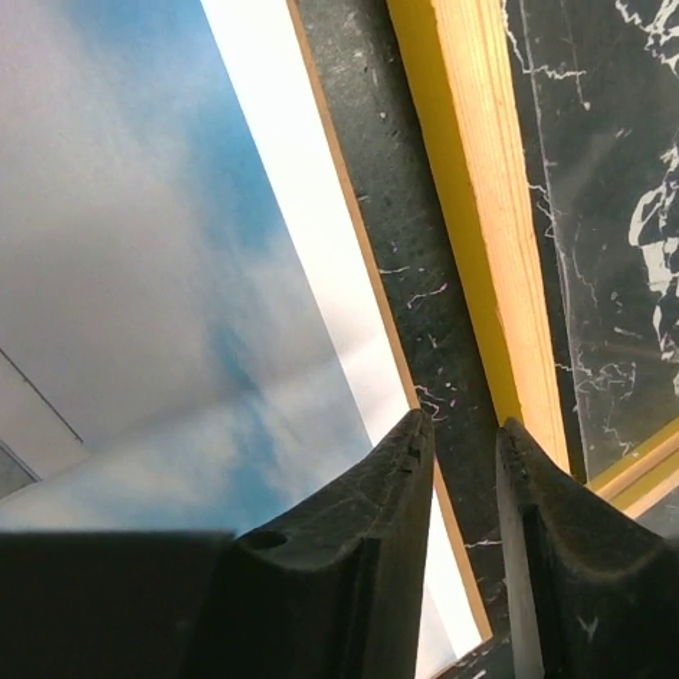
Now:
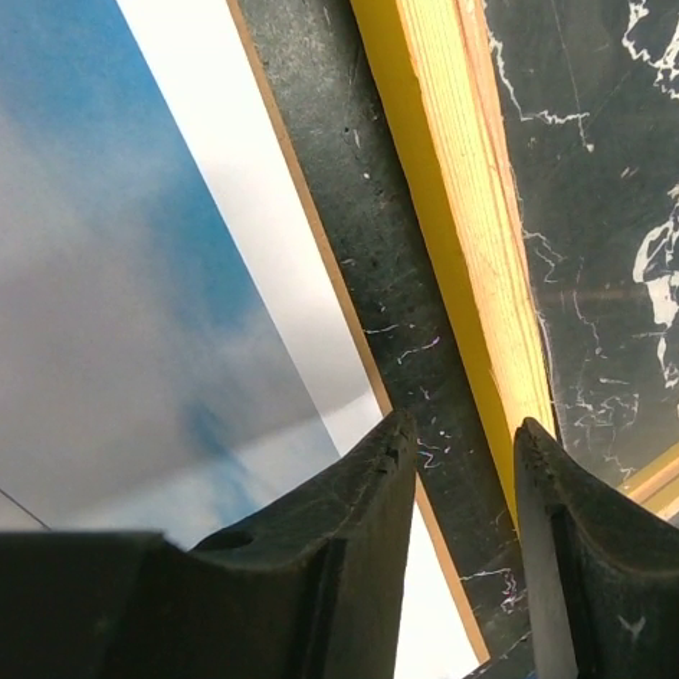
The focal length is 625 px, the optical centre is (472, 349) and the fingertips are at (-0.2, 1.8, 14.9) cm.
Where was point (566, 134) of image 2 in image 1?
[564, 90]
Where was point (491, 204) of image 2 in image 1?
[497, 138]
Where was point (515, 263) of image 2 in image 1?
[520, 201]
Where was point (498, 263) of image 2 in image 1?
[504, 198]
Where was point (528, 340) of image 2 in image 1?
[532, 285]
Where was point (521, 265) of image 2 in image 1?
[525, 206]
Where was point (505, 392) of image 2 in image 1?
[511, 347]
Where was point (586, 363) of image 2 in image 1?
[584, 325]
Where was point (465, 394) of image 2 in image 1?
[470, 345]
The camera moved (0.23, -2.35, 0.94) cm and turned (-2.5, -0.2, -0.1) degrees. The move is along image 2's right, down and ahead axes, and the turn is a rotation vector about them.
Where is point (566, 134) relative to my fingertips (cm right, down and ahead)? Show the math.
In image 1: (564, 90)
Lens distortion: small
With the camera's turn undone = (564, 90) rotated by (2.5, 0.2, 0.1) degrees = (569, 57)
Disparity in y = 57 − 134 = -77 px
Pixels from centre = 57 − 349 = -292 px
Depth = (focal length × move down − pixels from centre × move ahead) / disparity = (625 × (-2.35) − (-292) × 0.94) / (-77) = (-1468.75 − (-274.48)) / (-77) = -1194.27 / (-77) = 15.5 cm
Right of the camera = (x − centre x) × depth / focal length = (566 − 472) × 15.5 / 625 = 2.3 cm
Down from the camera = (y − centre y) × depth / focal length = (134 − 349) × 15.5 / 625 = -5.3 cm
Offset = (right, down, depth) − fingertips = (2.3, -5.3, 15.5) − (-0.2, 1.8, 14.9) = (2.5, -7.1, 0.6) cm
Between the fingers? no
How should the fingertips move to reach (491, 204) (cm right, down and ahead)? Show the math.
In image 1: (497, 138)
Lens distortion: small
With the camera's turn undone = (497, 138) rotated by (2.5, 0.2, 0.1) degrees = (500, 107)
Disparity in y = 107 − 204 = -97 px
Pixels from centre = 107 − 349 = -242 px
Depth = (focal length × move down − pixels from centre × move ahead) / disparity = (625 × (-2.35) − (-242) × 0.94) / (-97) = (-1468.75 − (-227.48)) / (-97) = -1241.27 / (-97) = 12.8 cm
Right of the camera = (x − centre x) × depth / focal length = (491 − 472) × 12.8 / 625 = 0.4 cm
Down from the camera = (y − centre y) × depth / focal length = (204 − 349) × 12.8 / 625 = -3.0 cm
Offset = (right, down, depth) − fingertips = (0.4, -3.0, 12.8) − (-0.2, 1.8, 14.9) = (0.6, -4.8, -2.1) cm
Between the fingers? no
